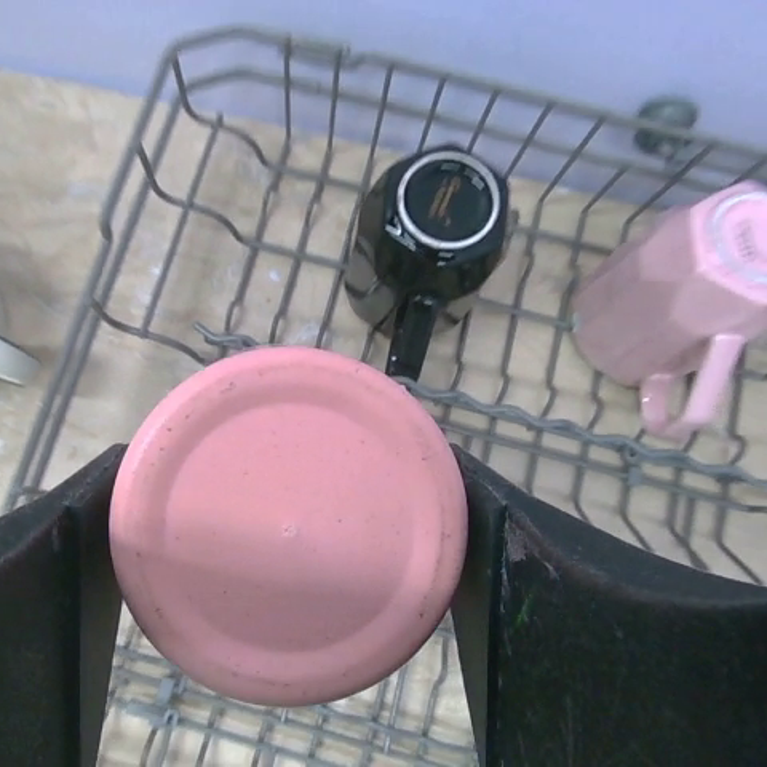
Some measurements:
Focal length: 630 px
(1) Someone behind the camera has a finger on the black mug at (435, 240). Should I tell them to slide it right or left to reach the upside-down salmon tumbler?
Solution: left
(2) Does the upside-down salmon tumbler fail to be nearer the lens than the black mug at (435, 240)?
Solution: no
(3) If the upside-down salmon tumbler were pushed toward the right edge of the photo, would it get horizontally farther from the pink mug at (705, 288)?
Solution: no
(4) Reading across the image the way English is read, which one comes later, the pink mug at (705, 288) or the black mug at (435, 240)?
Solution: the pink mug
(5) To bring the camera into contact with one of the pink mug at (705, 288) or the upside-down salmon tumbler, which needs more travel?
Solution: the pink mug
